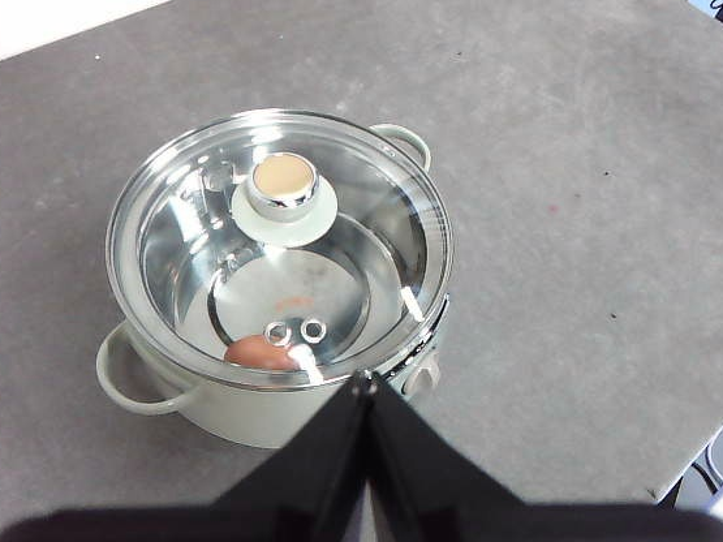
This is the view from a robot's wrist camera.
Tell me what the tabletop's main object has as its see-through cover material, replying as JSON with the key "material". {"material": "glass"}
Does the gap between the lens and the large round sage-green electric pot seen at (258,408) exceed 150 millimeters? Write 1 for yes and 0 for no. 1
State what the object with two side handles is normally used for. It is normally used for cooking or heating food.
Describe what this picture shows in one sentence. A pale green round electric pot with a clear lid sits on a grey surface, with a reddish-orange object visible inside it and dark gripper fingers at the bottom edge.
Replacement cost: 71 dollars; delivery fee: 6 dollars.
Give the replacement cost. 71 dollars
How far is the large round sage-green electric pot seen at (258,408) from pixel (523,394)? 248 millimeters.
